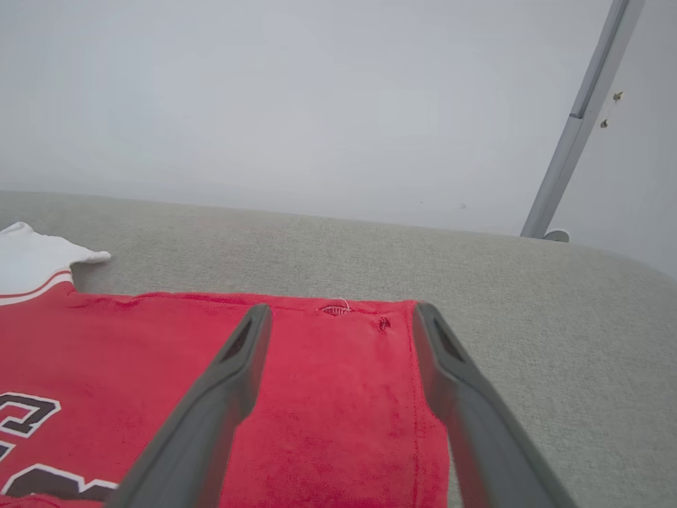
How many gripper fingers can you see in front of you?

Two

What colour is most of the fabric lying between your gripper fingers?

Red

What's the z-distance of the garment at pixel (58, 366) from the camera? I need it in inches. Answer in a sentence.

That's 8.9 in.

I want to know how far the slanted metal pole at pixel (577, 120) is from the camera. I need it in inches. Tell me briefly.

Maybe 18.7 in.

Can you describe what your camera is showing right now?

A piece of fabric with dark, white-edged markings and a white part at the left is spread on a grey textured surface. Behind it is a plain pale wall, with a slanted metal pole towards the right. Two dark gripper fingers reach in from the bottom of the view.

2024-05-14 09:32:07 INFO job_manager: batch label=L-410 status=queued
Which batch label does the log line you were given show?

The batch label in the log line is L-410.

